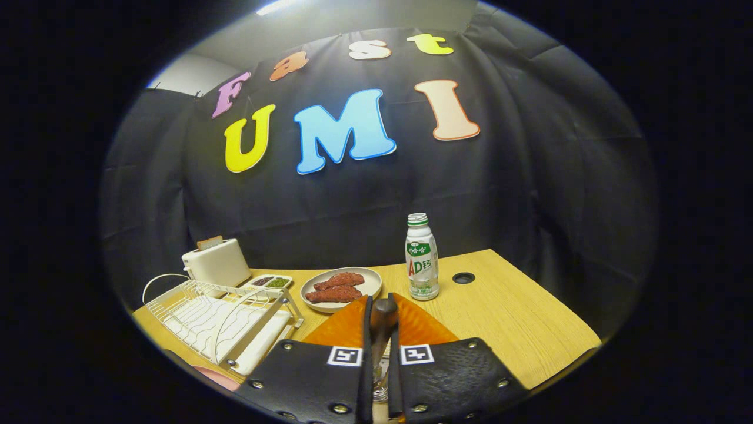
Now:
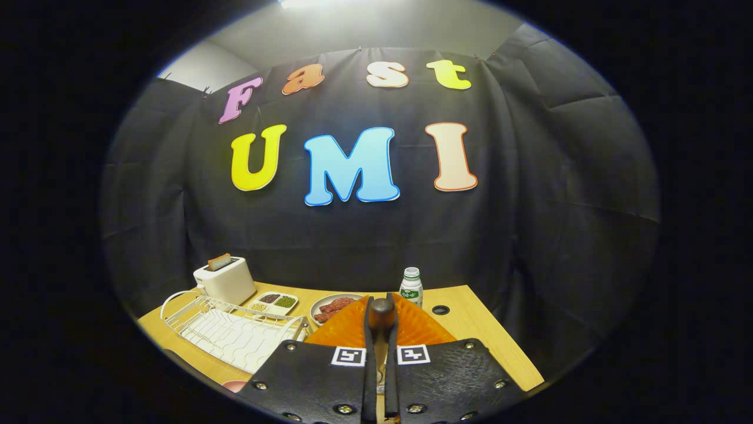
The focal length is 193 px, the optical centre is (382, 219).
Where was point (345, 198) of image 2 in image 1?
[338, 159]
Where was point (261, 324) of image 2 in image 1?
[247, 308]
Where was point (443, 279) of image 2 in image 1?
[461, 243]
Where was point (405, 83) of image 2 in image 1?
[387, 54]
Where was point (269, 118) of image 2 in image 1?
[259, 102]
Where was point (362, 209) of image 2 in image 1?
[357, 170]
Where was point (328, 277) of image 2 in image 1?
[328, 252]
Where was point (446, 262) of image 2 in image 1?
[461, 220]
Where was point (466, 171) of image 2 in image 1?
[465, 119]
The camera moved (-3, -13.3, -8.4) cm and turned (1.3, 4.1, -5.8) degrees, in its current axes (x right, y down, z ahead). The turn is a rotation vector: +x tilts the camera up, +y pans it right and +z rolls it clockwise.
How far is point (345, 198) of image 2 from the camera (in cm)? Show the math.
In image 1: (338, 159)
Lens distortion: too large to triangulate
Estimated depth: about 65.9 cm
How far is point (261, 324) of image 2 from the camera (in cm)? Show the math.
In image 1: (247, 308)
Lens distortion: too large to triangulate
Estimated depth: about 39.7 cm
